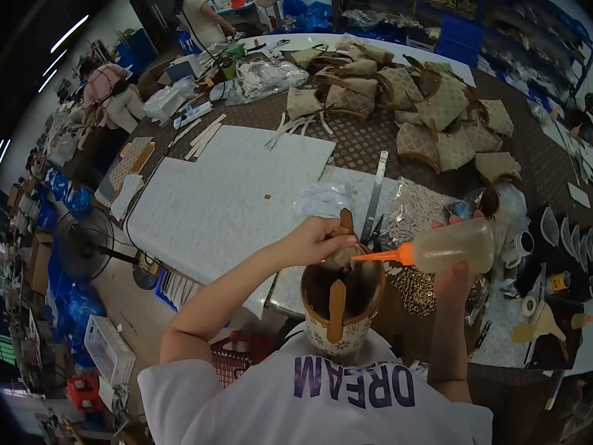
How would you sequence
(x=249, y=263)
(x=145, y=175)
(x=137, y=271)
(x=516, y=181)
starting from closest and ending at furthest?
(x=249, y=263), (x=516, y=181), (x=145, y=175), (x=137, y=271)

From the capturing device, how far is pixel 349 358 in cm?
29.3

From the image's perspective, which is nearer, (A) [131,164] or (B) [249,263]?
(B) [249,263]

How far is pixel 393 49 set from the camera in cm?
114.5

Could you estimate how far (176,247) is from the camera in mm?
821

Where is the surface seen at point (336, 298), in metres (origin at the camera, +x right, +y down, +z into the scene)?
(0.044, 0.085, 0.242)

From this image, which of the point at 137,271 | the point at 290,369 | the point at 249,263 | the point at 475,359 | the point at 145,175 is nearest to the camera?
the point at 290,369

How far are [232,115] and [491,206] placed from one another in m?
1.238

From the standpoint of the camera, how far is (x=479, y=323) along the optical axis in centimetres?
52.4

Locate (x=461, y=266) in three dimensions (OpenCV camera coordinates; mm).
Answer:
(188, 49, 209)

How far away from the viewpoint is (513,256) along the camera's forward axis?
51.8 centimetres

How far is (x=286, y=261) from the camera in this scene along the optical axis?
0.331 m

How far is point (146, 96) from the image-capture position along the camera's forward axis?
196.6 cm

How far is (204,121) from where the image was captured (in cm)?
110.7

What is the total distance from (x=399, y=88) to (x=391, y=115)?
0.142 m

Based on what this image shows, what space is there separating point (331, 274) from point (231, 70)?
1.407m

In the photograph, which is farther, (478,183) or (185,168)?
(185,168)

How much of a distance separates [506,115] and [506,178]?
14.72 inches

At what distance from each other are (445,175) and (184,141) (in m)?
1.247

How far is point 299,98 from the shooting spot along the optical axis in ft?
3.030

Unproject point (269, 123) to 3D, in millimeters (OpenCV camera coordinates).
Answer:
(-127, -453, 971)

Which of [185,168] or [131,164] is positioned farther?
[131,164]

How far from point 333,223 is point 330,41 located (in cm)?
153.7
